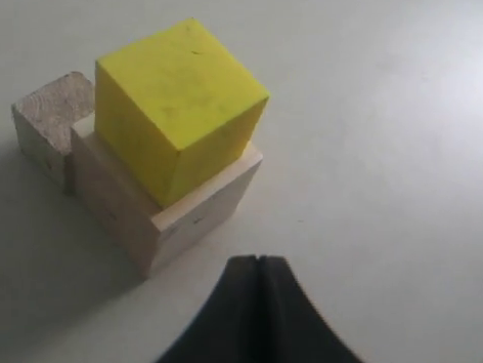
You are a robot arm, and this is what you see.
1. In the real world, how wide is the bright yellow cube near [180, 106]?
roughly 8.1 centimeters
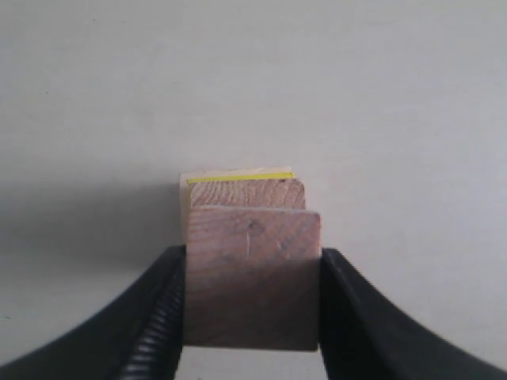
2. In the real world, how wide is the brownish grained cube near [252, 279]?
roughly 3.6 centimeters
